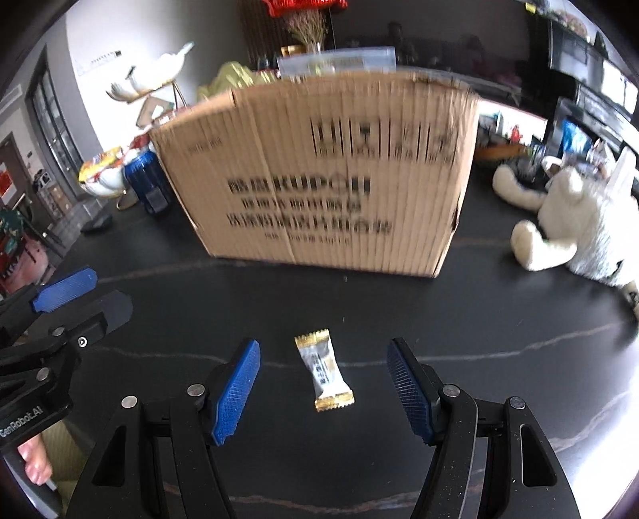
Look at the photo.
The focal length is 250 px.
i need the depth for pixel (243, 443)
Report lengths in mm. Return JSON.
=> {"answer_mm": 141}
Camera distance of pixel (122, 254)? Report lengths in mm. Return JSON.
=> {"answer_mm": 298}
Let me know the depth of pixel (135, 296). Report lengths in mm. Return JSON.
=> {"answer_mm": 240}
So how far away from us is pixel (123, 246) in this picture? Report lengths in mm. Return JSON.
=> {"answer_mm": 311}
How far does pixel (478, 242) lie from the point of view of this shot? Report lengths in mm. Return JSON.
=> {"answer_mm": 224}
